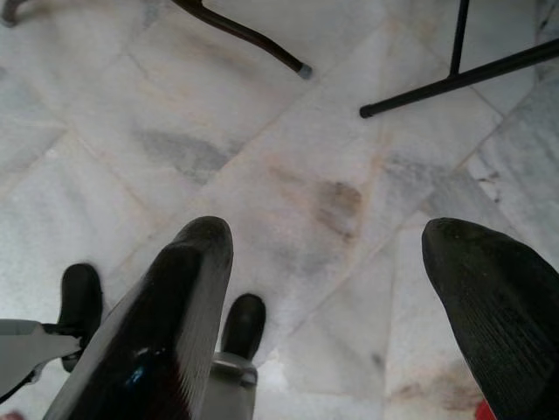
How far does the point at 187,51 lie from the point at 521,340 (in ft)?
2.561

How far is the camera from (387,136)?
0.703 metres

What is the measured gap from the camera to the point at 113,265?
2.188 feet

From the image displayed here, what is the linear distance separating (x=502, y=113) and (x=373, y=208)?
13.20 inches

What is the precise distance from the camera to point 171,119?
0.702 meters

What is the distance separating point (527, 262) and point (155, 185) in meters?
0.686

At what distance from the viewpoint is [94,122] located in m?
0.703

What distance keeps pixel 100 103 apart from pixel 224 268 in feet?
2.434

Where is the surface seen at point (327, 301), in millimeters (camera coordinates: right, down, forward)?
(88, 178, 662)

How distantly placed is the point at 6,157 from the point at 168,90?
1.133ft

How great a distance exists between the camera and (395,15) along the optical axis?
2.419ft

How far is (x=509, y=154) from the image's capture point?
703 millimetres

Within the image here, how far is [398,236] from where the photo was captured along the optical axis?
67.8 cm

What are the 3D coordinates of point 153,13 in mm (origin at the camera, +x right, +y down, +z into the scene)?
(-268, -407, 736)

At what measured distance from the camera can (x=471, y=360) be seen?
0.078 metres

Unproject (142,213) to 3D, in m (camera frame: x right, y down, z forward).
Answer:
(-0.266, 0.014, 0.679)

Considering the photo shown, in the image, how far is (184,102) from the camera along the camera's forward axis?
0.707 m

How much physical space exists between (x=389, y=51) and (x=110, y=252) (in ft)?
2.254
